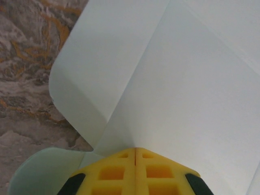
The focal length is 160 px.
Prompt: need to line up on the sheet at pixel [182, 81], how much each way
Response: Right: 32 millimetres, up: 36 millimetres.

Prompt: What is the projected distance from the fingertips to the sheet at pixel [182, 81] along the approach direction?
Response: 30 millimetres.

